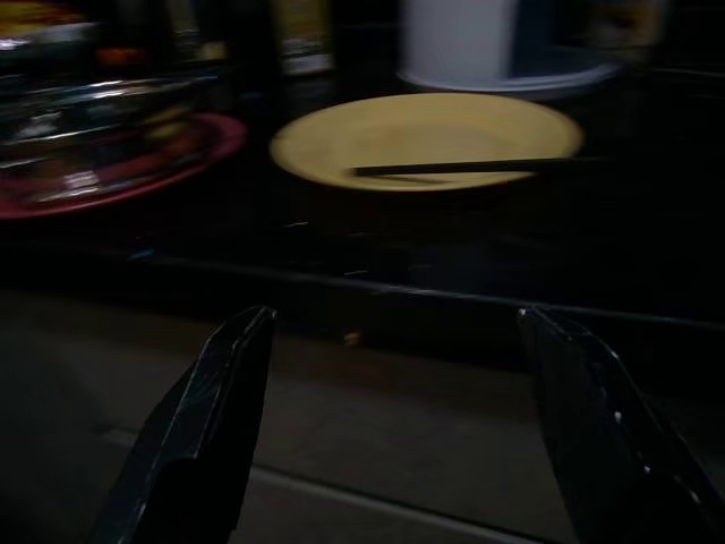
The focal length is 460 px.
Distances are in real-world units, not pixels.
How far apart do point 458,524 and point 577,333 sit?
341mm

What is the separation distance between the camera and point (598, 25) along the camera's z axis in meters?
0.541

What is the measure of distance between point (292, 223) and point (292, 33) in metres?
0.435

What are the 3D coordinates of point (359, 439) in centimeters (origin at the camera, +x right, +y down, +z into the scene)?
(-0.5, 12.6, 33.8)

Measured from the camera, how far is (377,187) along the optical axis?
278 millimetres

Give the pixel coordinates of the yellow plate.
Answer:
(425,138)

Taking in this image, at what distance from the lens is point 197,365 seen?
0.262 feet

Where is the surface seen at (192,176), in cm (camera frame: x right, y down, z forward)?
(-13.1, -6.9, 34.8)

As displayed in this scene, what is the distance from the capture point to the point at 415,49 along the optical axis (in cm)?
50.3

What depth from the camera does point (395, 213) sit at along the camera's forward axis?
28.0 centimetres

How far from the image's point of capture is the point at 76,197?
293 millimetres

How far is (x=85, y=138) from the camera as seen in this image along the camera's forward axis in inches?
11.46

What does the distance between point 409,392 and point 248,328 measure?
21.8 cm

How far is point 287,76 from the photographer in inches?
24.81

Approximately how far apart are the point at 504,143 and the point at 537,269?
154mm

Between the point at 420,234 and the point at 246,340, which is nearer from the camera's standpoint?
the point at 246,340

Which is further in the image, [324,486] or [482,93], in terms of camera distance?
[482,93]

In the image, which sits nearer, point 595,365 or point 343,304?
point 595,365
